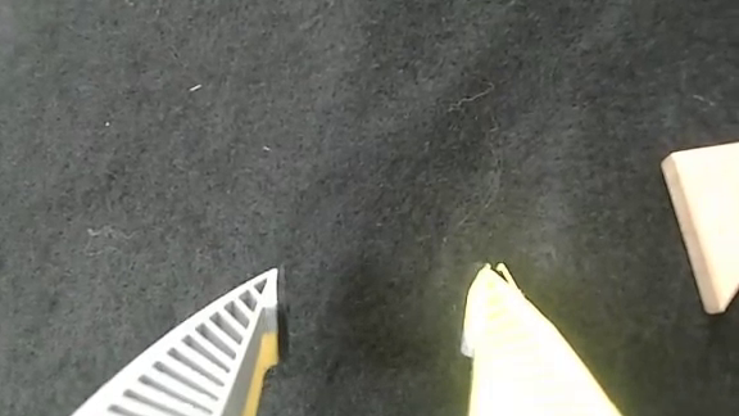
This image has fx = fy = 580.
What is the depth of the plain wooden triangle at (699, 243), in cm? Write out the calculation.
True size ≈ 3.2 cm
Edges: (699, 148), (699, 295)
Size in pixels = 295 - 148 = 147 px
Distance = focal length × true size / size in pixels = 580 × 3.2 / 147 = 12.6 cm
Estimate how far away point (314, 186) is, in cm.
14.5
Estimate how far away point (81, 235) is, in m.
0.15
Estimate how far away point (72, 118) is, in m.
0.16
